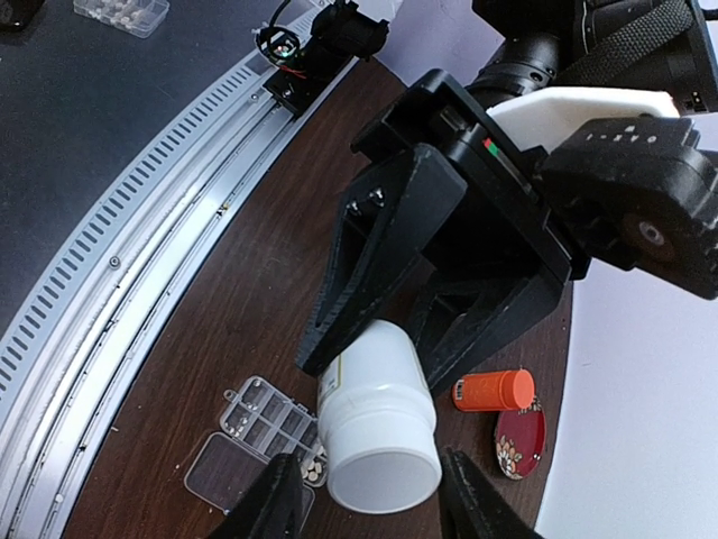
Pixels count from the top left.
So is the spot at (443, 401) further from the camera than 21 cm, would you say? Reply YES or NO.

YES

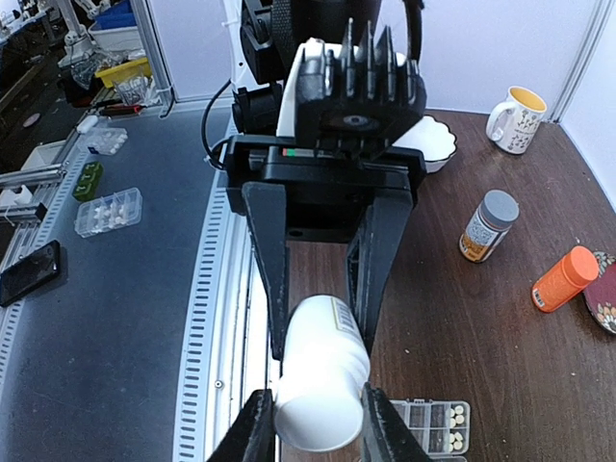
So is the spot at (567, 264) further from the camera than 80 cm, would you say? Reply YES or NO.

NO

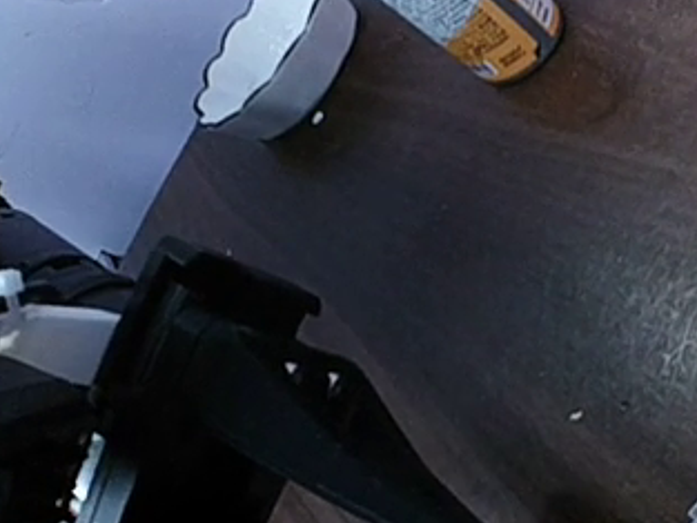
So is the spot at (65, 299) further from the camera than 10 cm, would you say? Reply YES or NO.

YES

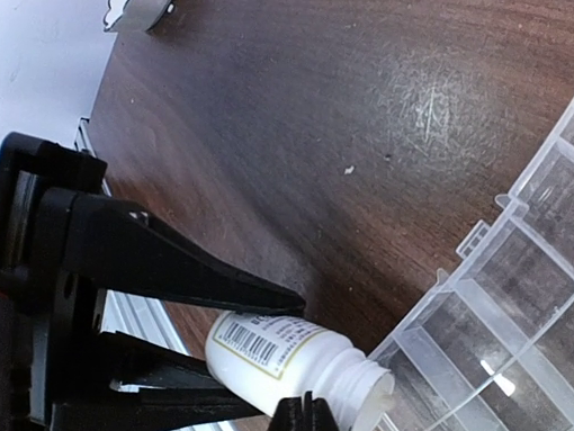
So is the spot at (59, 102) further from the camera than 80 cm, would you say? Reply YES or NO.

NO

